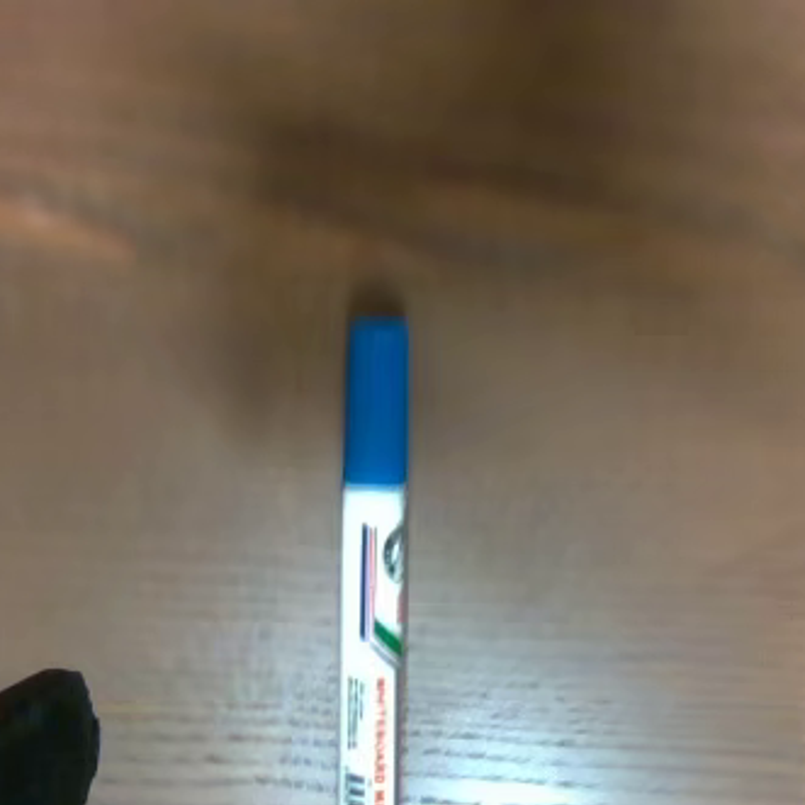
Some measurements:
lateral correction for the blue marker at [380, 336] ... left
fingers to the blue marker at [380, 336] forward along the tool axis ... 0.105 m
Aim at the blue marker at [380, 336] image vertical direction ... up
